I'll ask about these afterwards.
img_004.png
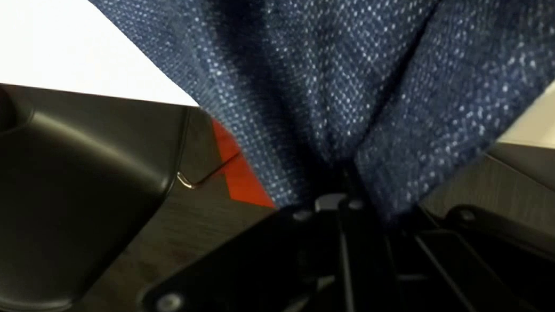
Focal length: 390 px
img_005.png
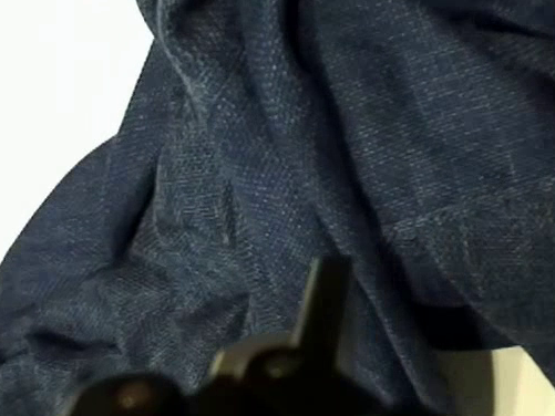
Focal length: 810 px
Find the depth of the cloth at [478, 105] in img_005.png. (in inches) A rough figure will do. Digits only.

17

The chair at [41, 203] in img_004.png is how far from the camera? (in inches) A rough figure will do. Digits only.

31

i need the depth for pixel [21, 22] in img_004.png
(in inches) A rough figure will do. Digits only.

15

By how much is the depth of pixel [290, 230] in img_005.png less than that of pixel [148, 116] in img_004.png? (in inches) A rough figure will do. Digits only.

12

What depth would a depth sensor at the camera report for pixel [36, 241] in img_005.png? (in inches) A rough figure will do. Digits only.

26

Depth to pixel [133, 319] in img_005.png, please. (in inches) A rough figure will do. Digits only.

25

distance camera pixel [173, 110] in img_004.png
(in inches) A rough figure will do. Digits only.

28

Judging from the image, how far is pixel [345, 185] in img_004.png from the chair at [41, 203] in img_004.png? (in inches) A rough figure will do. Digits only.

31

